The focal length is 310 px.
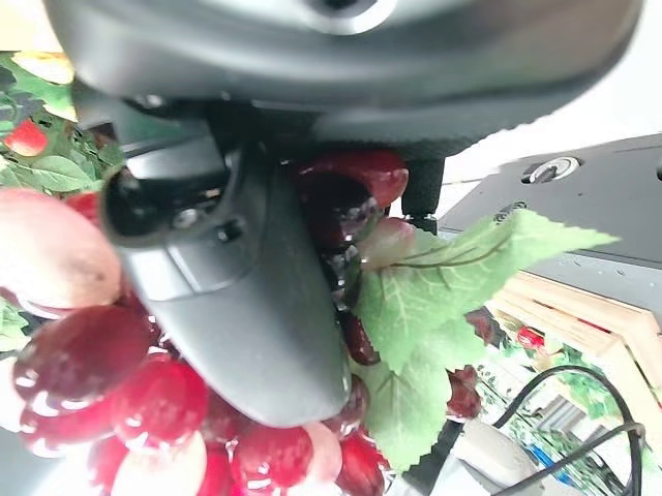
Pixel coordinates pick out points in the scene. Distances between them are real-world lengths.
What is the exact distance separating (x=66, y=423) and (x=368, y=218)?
3.93 inches

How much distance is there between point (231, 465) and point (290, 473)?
20 millimetres

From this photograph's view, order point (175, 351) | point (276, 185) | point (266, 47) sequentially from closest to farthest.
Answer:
point (266, 47)
point (276, 185)
point (175, 351)

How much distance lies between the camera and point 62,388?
0.252 ft

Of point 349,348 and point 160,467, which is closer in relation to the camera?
point 160,467

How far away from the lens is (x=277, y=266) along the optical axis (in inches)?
2.59

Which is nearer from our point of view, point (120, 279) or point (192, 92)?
point (192, 92)

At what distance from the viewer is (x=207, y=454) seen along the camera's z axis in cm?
9.7

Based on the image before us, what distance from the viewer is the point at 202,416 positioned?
93 millimetres

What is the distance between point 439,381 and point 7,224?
143 millimetres

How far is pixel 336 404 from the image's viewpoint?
93mm

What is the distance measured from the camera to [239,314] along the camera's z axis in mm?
63

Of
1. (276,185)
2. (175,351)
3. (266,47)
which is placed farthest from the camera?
(175,351)

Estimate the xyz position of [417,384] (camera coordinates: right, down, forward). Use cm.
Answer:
(3.5, 5.1, 12.6)

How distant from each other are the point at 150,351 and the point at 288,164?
0.069 metres

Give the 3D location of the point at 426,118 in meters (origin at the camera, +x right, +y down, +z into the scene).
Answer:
(0.019, -0.028, 0.061)

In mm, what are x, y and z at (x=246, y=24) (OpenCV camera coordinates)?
(-11, -32, 42)

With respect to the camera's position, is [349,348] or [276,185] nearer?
[276,185]

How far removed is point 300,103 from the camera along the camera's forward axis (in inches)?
2.21

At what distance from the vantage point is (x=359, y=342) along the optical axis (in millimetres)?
118

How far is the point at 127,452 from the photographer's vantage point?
0.296ft

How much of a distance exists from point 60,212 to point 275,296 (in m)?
0.060

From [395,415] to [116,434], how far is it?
95 mm
